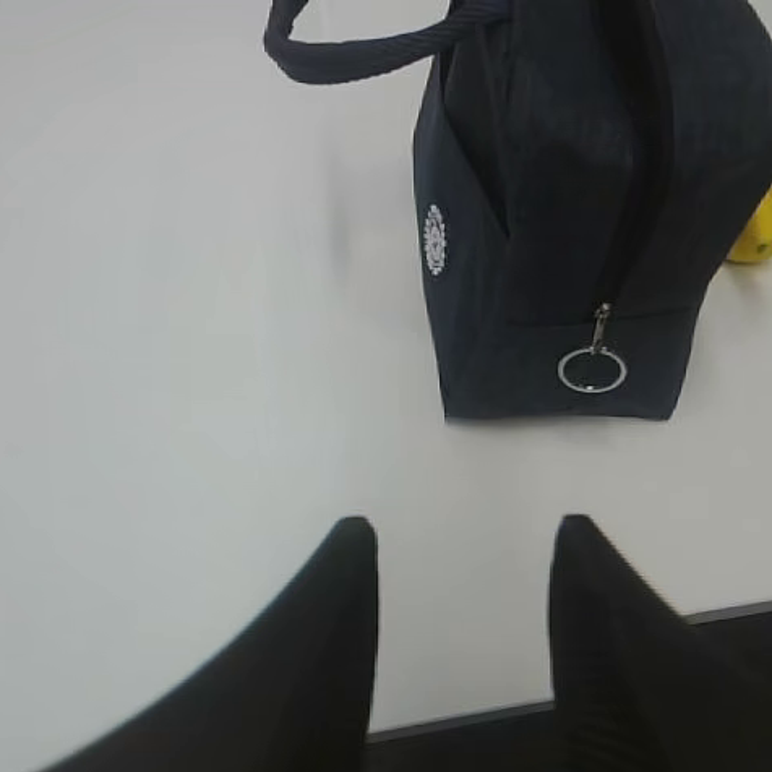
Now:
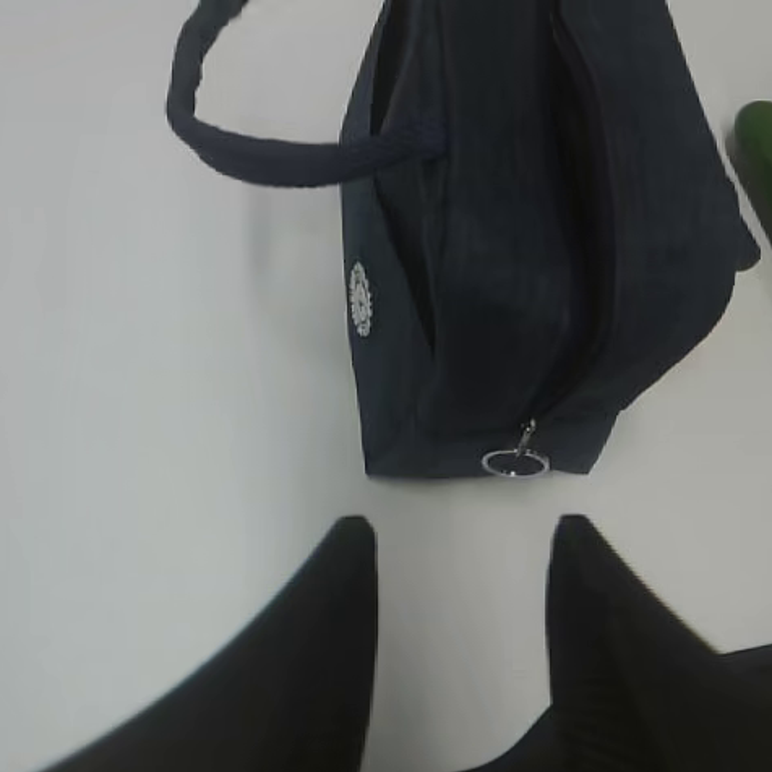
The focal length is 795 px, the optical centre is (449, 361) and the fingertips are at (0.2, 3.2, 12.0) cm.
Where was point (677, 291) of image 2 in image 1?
[735, 131]
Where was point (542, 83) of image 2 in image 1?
out of view
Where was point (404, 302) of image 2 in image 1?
[475, 202]
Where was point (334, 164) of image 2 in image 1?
[406, 48]
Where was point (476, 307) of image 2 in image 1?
[543, 149]
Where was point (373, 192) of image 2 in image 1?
[443, 116]
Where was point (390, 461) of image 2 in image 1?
[466, 382]
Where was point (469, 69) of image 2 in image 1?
out of view
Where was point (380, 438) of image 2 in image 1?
[456, 364]
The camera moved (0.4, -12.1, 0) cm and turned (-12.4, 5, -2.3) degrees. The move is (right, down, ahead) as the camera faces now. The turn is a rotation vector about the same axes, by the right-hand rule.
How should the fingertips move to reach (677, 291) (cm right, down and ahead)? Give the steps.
Same point in image 1: (735, 131)
Lens distortion: small
Without the rotation = (735, 131) rotated by (12.4, -5, 2.3) degrees = (693, -50)
Parallax in y = -50 - 291 = -341 px
Pixels from centre = -50 - 361 = -411 px
Depth = (focal length · move down - pixels from centre · move ahead) / parallax = (795 · (-12.1) - (-411) · 0) / (-341) = (-9619.5 - 0) / (-341) = -9619.5 / (-341) = 28.2 cm
Right of the camera = (x - centre x) · depth / focal length = (677 - 449) · 28.2 / 795 = 8.1 cm
Down from the camera = (y - centre y) · depth / focal length = (291 - 361) · 28.2 / 795 = -2.5 cm
Offset = (right, down, depth) - fingertips = (8.1, -2.5, 28.2) - (0.2, 3.2, 12.0) = (7.9, -5.7, 16.2) cm
If I closed now, would that point be between the fingertips? no
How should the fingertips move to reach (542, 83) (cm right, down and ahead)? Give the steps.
Same point in image 1: out of view, so can't triangulate
Depth ≈ 28.5 cm
Right of the camera = (x - centre x) · depth / focal length = (542 - 449) · 28.5 / 795 = 3.3 cm
Down from the camera = (y - centre y) · depth / focal length = (83 - 361) · 28.5 / 795 = -10.0 cm
Offset = (right, down, depth) - fingertips = (3.3, -10.0, 28.5) - (0.2, 3.2, 12.0) = (3.1, -13.2, 16.5) cm
If I closed now, would that point be between the fingertips? no
